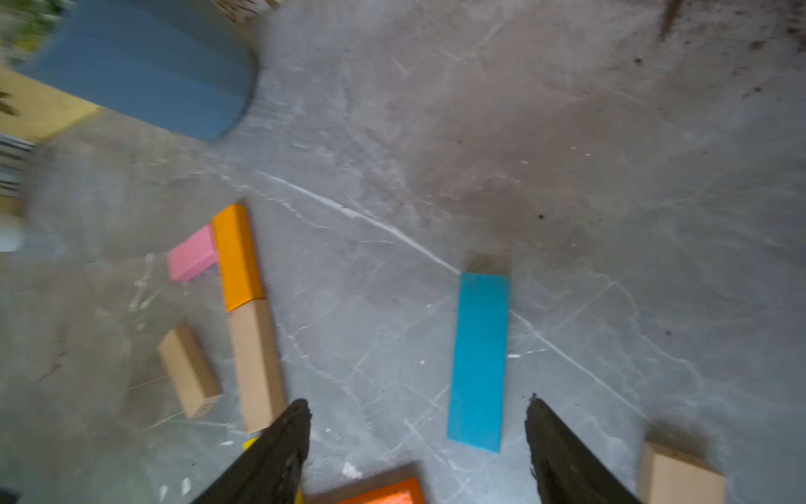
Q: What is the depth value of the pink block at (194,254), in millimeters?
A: 270 mm
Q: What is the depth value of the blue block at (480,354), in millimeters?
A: 163 mm
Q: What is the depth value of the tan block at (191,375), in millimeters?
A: 247 mm
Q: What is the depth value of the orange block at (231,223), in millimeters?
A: 255 mm
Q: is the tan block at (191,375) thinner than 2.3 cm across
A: nope
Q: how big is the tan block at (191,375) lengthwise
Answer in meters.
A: 0.081 m
